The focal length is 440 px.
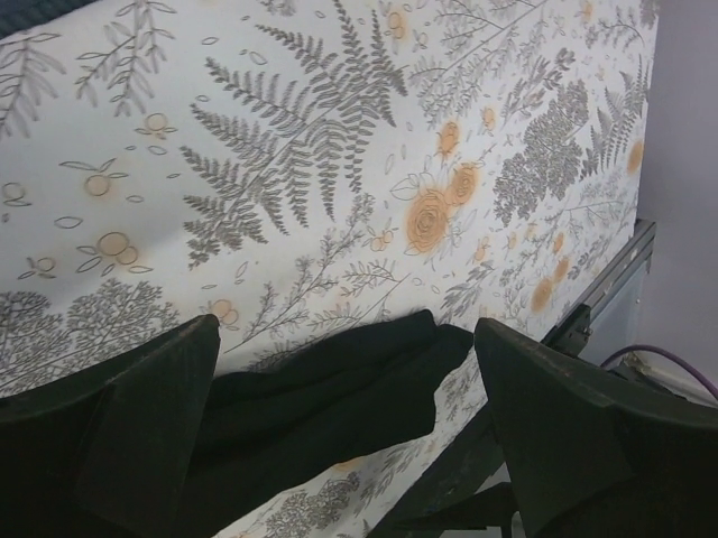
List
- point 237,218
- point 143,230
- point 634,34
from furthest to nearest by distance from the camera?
point 634,34
point 237,218
point 143,230

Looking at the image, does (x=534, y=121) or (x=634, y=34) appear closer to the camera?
(x=534, y=121)

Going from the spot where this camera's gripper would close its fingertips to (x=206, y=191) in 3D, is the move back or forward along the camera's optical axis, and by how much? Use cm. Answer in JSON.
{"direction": "forward", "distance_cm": 4.8}

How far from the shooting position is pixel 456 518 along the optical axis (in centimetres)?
27.7

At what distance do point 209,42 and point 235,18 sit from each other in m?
0.016

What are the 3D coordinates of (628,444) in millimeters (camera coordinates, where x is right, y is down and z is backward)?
(43, 27, -67)

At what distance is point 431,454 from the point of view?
40.5cm

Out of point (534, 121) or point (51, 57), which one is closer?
point (51, 57)

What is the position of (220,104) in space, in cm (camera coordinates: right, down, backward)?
(-5.6, -7.3, -18.9)

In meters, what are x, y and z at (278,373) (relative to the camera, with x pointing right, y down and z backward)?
(-0.040, 0.057, -0.248)

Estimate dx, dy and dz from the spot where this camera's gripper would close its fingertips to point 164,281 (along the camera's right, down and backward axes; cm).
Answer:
(-8.2, -1.4, -4.7)

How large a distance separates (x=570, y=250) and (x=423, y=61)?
0.305 meters

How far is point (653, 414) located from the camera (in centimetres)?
6.8

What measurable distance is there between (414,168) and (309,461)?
194mm

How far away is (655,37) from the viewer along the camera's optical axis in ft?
1.483

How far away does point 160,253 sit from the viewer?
0.630ft

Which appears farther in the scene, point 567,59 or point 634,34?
point 634,34

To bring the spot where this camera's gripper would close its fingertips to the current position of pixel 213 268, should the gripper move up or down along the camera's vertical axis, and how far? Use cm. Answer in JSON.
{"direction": "up", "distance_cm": 2.0}

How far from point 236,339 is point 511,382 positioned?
15.3 cm

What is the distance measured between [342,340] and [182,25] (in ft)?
0.599

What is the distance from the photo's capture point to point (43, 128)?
0.152 m

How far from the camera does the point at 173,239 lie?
19.4 cm

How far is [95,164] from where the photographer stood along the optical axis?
166 mm

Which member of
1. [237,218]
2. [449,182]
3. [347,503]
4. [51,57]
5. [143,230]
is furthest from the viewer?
[347,503]

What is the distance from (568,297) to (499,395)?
0.433m

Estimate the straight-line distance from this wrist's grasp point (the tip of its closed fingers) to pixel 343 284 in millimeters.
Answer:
120

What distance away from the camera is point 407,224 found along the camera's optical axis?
0.290 meters
